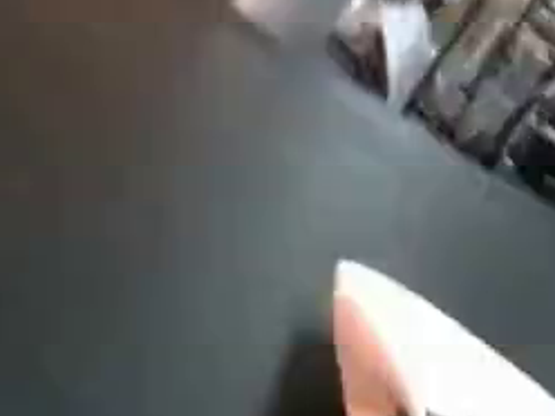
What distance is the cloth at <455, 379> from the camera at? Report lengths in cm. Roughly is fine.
25 centimetres
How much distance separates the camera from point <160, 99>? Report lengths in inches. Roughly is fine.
16 inches
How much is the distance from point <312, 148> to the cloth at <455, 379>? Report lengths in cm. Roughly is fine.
23 centimetres
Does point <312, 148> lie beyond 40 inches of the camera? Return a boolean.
false
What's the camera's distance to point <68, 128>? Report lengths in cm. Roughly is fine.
33 centimetres
